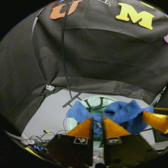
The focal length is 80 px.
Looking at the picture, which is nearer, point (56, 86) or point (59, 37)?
point (59, 37)

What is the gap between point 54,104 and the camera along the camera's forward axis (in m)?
0.853

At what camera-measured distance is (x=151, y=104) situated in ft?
2.732

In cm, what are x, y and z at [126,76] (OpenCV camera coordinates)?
(45.6, -9.1, 70.8)

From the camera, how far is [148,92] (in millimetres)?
799

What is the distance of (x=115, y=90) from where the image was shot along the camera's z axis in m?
0.973

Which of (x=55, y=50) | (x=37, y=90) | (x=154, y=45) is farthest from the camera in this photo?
(x=37, y=90)

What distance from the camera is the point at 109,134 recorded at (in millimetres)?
78

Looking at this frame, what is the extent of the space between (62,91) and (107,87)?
615 millimetres

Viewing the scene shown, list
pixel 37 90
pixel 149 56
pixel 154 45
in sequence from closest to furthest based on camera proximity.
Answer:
pixel 154 45 < pixel 149 56 < pixel 37 90

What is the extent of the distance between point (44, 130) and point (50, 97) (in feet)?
1.640

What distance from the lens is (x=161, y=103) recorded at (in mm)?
495

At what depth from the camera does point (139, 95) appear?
917 mm

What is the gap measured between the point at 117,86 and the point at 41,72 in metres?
1.005

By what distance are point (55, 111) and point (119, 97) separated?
0.910 meters

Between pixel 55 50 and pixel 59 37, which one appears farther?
pixel 55 50

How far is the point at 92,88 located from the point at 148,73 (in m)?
0.735

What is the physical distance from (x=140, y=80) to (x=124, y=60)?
1.274 ft

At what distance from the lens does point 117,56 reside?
0.552 m

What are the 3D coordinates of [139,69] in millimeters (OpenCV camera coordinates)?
(550, -171, 590)

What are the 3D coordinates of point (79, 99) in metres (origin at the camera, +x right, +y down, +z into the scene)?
(-0.067, 0.223, 0.964)

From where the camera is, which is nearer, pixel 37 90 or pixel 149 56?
pixel 149 56

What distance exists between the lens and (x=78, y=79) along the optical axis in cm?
90.0
